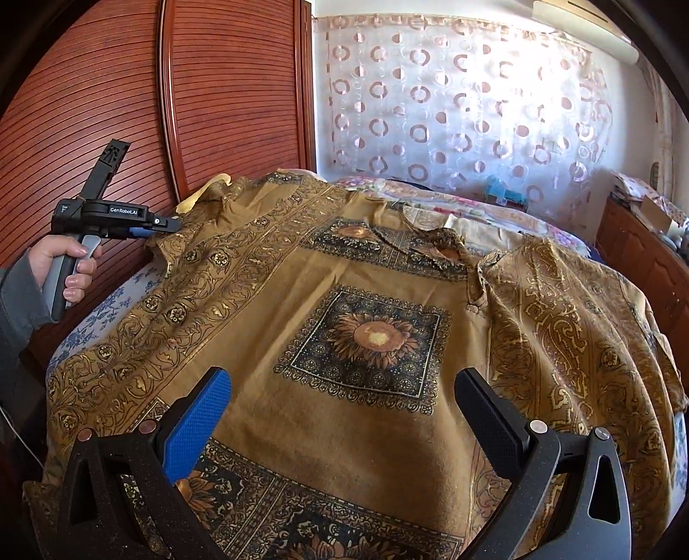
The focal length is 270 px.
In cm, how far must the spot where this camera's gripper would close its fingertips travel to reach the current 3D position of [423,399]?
5.2

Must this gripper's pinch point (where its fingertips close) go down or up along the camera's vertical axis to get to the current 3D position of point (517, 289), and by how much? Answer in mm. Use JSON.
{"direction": "up", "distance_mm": 40}

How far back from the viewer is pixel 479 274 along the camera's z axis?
0.225m

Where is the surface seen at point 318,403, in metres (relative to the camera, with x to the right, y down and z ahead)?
(-0.015, 0.064, 0.145)

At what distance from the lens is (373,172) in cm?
201.9

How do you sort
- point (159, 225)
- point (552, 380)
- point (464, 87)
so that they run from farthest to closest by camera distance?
point (464, 87) > point (159, 225) > point (552, 380)

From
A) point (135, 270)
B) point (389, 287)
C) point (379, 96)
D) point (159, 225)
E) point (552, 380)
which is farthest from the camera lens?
point (379, 96)

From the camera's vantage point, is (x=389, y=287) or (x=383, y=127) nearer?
(x=389, y=287)

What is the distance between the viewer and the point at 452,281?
230 mm

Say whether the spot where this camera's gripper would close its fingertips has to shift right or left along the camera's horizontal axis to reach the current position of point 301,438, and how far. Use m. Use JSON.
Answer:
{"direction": "left", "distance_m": 0.024}

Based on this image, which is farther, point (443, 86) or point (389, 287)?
point (443, 86)

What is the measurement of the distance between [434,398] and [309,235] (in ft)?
0.775

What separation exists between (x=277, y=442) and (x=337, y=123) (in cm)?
229.9

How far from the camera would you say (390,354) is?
0.172m

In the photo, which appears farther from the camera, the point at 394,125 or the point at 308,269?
the point at 394,125

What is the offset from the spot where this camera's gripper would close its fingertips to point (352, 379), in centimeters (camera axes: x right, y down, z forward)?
(0.4, 1.6, 2.9)

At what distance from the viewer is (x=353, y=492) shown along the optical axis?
0.340 feet

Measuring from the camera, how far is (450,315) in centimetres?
19.8

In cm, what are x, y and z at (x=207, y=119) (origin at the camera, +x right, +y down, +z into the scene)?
(-47.0, -59.7, 68.5)

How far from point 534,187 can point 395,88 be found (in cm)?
123.8

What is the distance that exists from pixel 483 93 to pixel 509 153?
18.40 inches

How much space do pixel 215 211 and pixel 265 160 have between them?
0.823 meters

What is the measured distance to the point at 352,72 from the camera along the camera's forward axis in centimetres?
154.3

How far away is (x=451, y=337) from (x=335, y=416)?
0.099 metres

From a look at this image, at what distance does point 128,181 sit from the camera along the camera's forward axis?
53.5 cm

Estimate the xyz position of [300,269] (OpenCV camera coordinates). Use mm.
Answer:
(-43, -23, 258)

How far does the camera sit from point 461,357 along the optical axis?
0.533 ft
